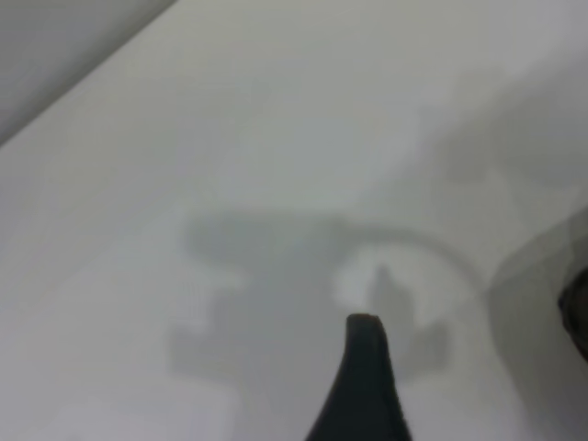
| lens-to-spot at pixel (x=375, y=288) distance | 344 mm |
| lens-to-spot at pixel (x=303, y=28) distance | 352 mm |
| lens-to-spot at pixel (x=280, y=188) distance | 346 mm |
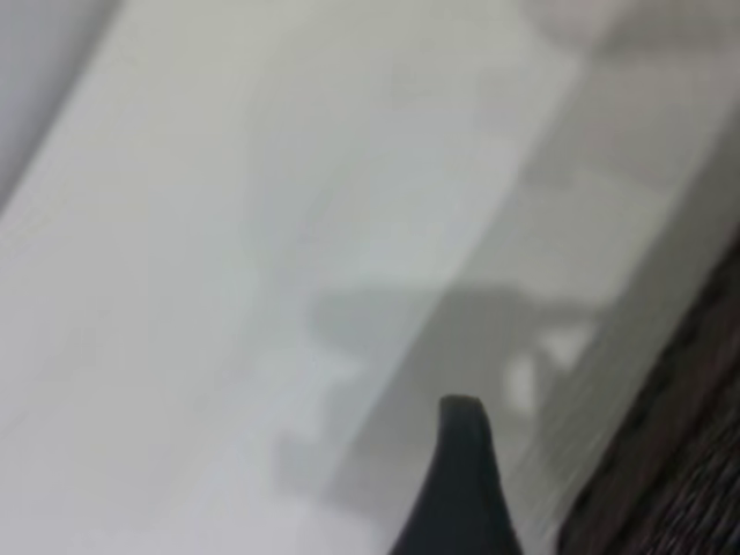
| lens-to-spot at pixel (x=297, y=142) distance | 330 mm |
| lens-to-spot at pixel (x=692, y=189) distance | 296 mm |
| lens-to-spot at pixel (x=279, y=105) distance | 331 mm |
